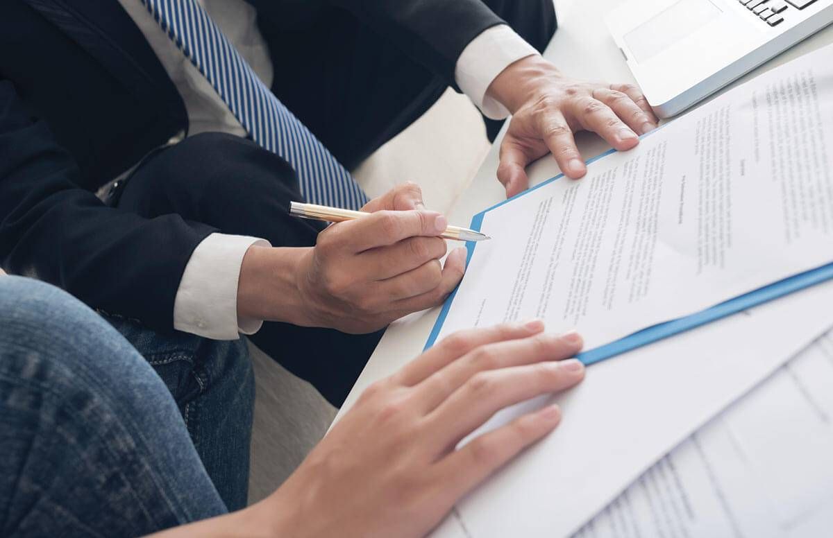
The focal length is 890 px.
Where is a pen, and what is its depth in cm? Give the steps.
Position in the image: (354, 215)
Edges: (289, 207), (489, 237)
Size in the image = sqrt((489 - 289)^2 + (237 - 207)^2) = 202 px
Real size ≈ 13.1 cm
Depth = focal length * real size / size in the image = 890 * 13.1 / 202 = 57.7 cm
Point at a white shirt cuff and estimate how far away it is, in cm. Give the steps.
Position in the image: (214, 289)
Edges: (205, 337), (225, 233)
Size in the image = sqrt((225 - 205)^2 + (337 - 233)^2) = 106 px
Real size ≈ 7.6 cm
Depth = focal length * real size / size in the image = 890 * 7.6 / 106 = 63.8 cm
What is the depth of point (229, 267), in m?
0.643
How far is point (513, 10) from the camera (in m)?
0.858
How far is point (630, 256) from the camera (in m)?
0.496
